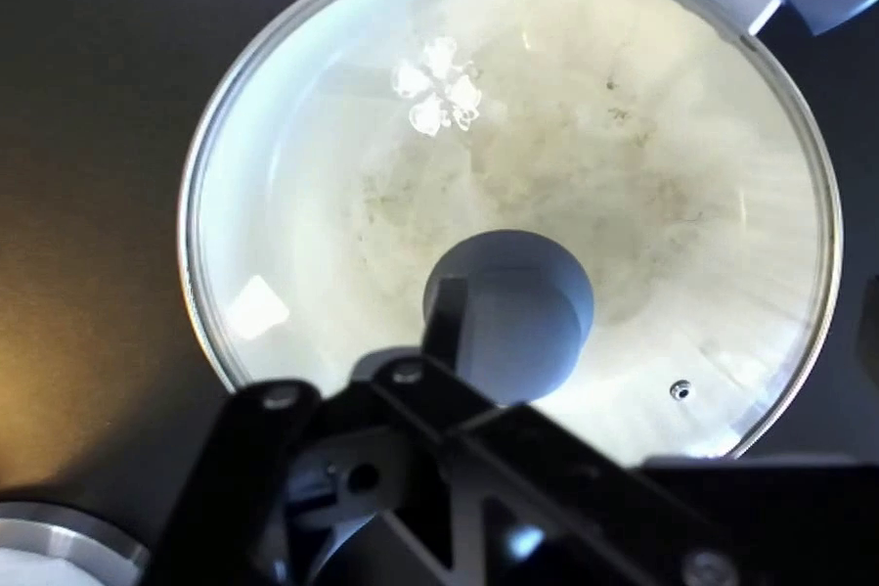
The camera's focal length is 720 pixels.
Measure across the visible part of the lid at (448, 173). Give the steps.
Physical size ≈ 25.3 cm
Endpoints: (200, 125), (839, 249)
Apparent size = √((839 − 200)² + (249 − 125)²) = 651 px
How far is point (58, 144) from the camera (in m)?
0.348
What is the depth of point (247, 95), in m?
0.273
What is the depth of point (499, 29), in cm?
32.4
